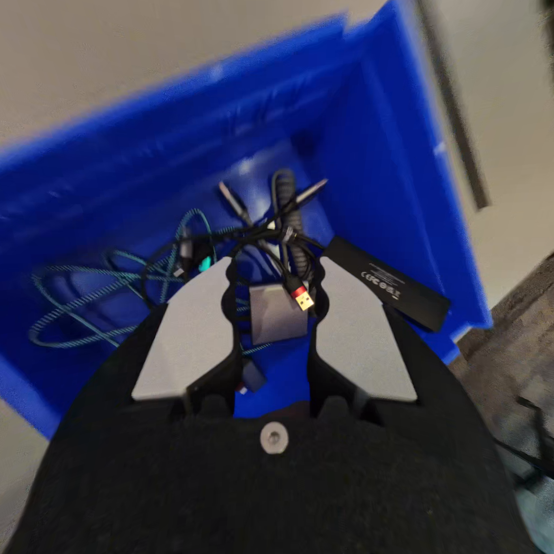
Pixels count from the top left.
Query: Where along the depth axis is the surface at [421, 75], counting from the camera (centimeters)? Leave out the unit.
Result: 12.6
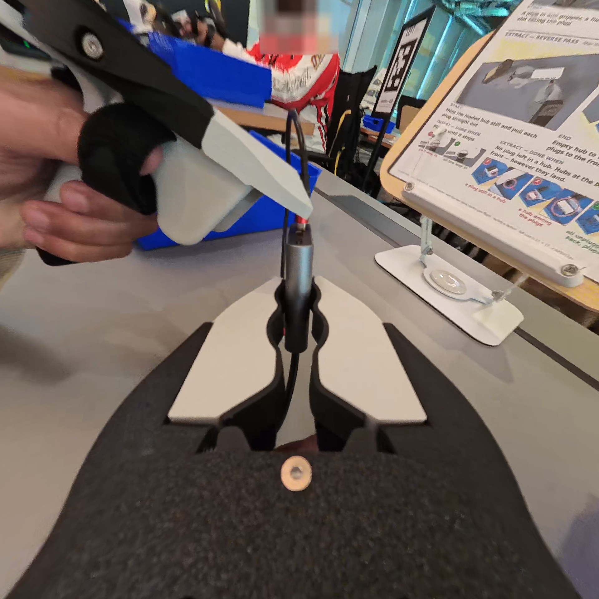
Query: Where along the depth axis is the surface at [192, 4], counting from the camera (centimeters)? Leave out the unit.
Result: 264.6
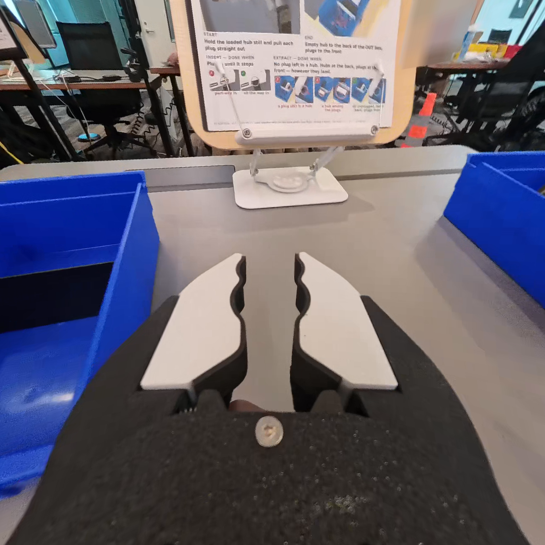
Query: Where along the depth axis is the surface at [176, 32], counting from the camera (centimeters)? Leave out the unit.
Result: 28.3
